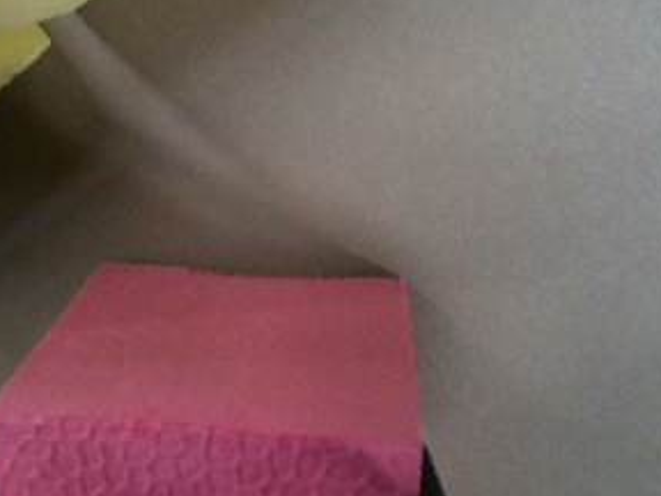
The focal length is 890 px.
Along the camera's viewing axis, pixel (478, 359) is 0.180m out.
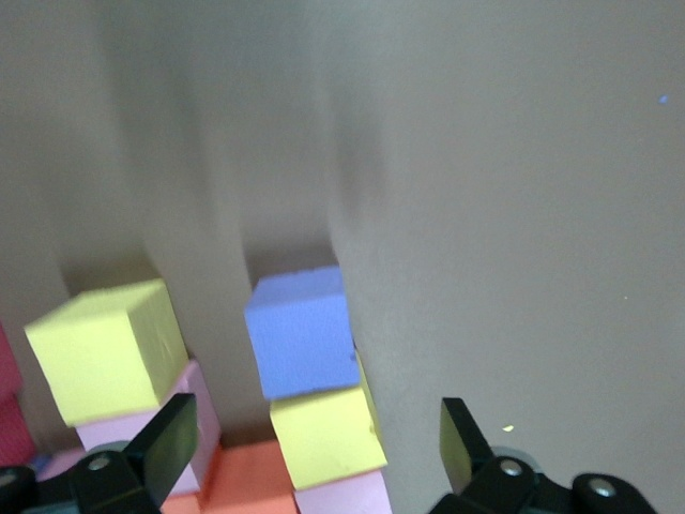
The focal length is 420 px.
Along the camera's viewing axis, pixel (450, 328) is 0.310m out.
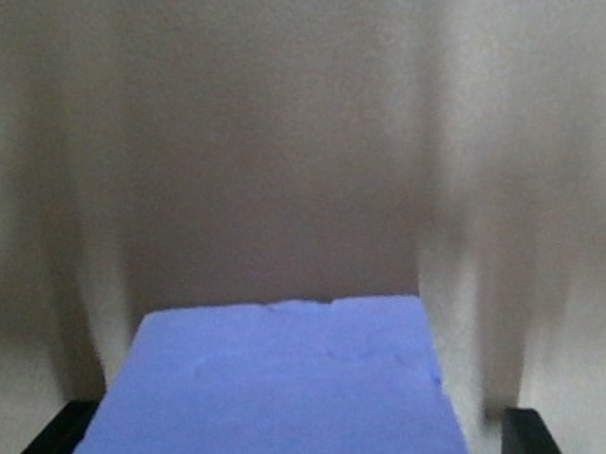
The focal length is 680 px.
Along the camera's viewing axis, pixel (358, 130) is 0.131m out.
